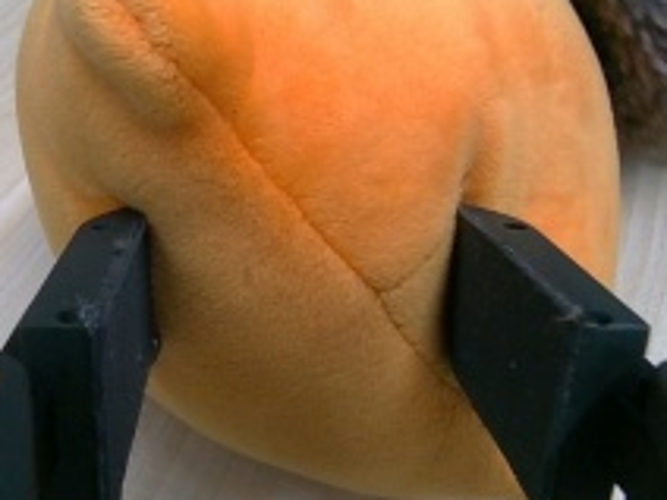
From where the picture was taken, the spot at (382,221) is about 9.2 cm away.
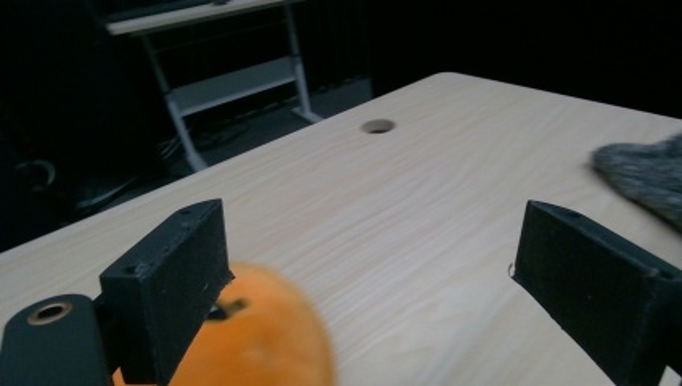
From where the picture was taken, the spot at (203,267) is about 8.1 cm away.
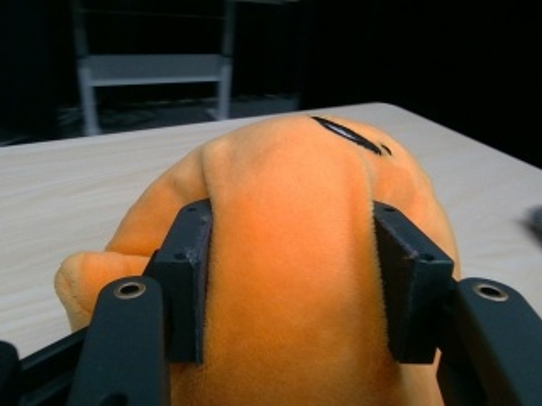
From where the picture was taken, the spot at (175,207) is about 11.6 cm away.
